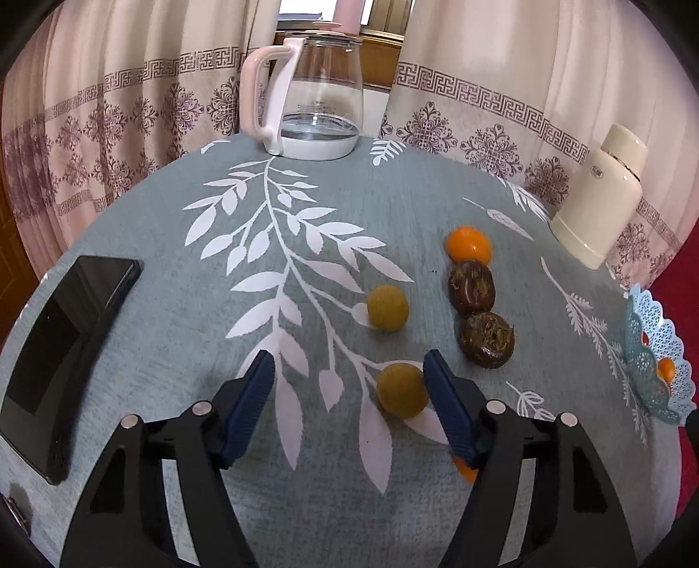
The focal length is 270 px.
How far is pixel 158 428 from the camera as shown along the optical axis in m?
0.062

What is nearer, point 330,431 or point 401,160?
point 330,431

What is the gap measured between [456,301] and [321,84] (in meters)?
0.323

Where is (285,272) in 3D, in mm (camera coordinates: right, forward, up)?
(-42, 182, 9)

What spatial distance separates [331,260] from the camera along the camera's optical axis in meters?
0.198

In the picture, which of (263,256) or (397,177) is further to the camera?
(397,177)

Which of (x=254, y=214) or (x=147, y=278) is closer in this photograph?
(x=147, y=278)

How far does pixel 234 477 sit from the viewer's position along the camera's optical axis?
0.089 meters

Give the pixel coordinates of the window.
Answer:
(323, 13)

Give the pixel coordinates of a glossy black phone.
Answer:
[65, 349]

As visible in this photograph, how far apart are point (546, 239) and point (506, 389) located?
0.953ft

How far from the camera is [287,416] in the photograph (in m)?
0.116

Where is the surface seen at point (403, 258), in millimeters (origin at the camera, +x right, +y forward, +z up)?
(46, 215, 23)

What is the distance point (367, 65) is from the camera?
1.360ft

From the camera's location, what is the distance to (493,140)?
0.447m

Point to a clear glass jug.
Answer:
[321, 91]

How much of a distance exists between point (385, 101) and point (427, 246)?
39.5cm

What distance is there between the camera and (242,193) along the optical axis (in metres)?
0.238

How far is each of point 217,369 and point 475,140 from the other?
1.953 ft

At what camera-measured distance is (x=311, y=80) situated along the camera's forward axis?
27.8 centimetres

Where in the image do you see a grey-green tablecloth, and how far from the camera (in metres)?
[393,209], 0.266 metres

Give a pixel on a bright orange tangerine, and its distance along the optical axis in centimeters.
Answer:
(468, 244), 20.8 centimeters
